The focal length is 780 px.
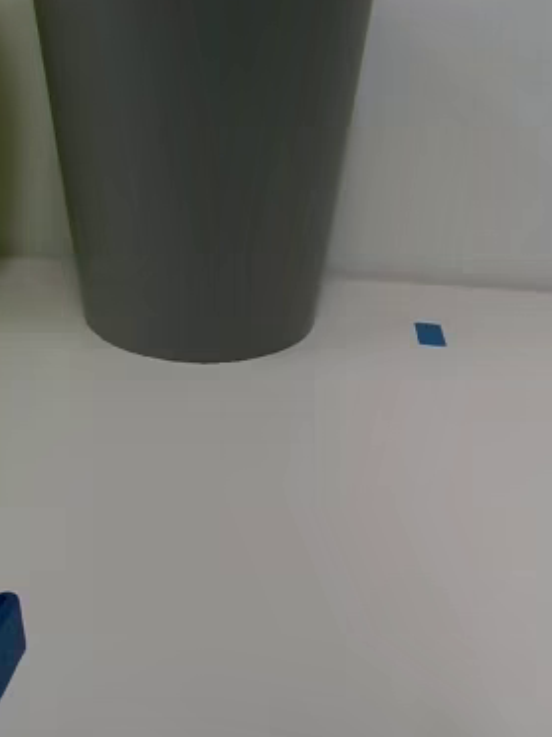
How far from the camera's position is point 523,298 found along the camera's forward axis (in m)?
0.614

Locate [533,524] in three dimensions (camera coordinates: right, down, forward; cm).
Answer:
(11.8, 7.1, 35.0)

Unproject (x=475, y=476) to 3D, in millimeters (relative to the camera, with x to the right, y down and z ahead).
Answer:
(100, 54, 383)

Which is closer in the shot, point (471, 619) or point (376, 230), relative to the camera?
point (471, 619)

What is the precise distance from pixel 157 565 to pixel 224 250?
195 mm

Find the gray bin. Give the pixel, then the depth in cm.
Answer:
(206, 143), 40.8 cm

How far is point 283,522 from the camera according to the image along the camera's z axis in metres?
0.343

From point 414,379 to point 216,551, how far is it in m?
0.201

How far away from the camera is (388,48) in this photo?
1.813 feet

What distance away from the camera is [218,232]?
1.427 feet

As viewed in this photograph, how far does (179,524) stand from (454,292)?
35.9cm

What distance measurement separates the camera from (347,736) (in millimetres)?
245

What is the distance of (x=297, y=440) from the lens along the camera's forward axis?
15.91 inches

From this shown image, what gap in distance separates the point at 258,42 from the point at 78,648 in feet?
0.947

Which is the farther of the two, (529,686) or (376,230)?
(376,230)

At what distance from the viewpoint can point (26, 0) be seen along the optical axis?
543mm

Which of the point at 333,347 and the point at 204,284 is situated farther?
the point at 333,347

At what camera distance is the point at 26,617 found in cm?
28.4
